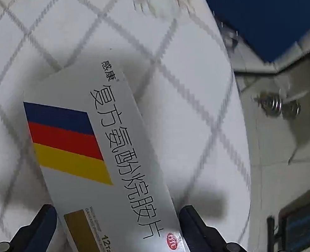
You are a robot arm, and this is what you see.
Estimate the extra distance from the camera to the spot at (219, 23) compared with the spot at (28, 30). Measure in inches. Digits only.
14

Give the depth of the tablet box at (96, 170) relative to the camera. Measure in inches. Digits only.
4

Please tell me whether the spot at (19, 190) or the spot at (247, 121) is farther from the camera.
spot at (247, 121)

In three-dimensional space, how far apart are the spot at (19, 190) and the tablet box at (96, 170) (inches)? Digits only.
2

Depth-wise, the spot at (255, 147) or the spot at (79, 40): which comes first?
spot at (79, 40)

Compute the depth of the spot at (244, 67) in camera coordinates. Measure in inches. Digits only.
19

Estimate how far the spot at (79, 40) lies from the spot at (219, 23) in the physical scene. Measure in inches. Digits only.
19

